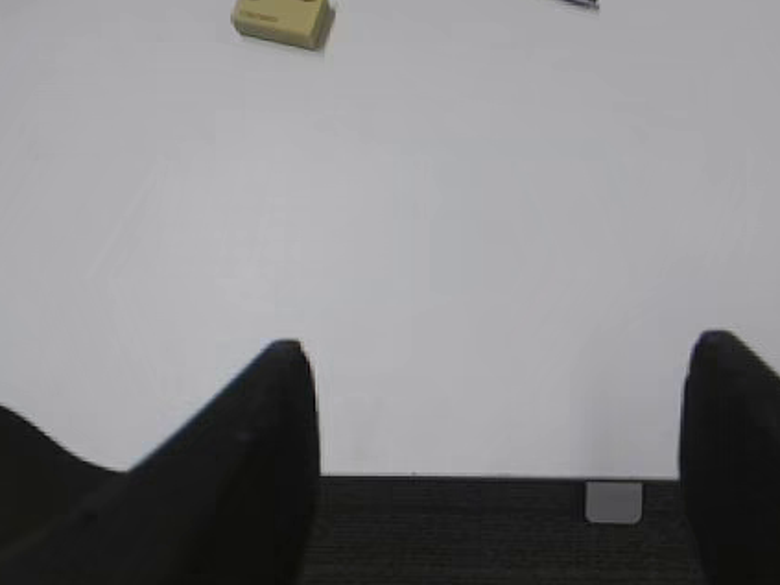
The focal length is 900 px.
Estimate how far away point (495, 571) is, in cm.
96.6
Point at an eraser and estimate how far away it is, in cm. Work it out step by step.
Pixel: (275, 10)
Edge pixels: (237, 2), (327, 22)
Span in the image = sqrt((327 - 237)^2 + (22 - 2)^2) = 92 px
Physical span: about 3.5 cm
Depth = focal length * physical span / span in the image = 900 * 3.5 / 92 = 34.2 cm
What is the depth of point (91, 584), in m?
0.068
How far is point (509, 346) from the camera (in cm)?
31.8
